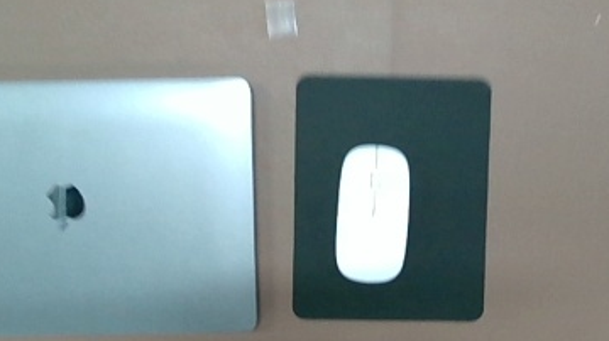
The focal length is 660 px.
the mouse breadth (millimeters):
60
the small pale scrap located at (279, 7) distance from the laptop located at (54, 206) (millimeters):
250
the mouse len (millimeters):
118
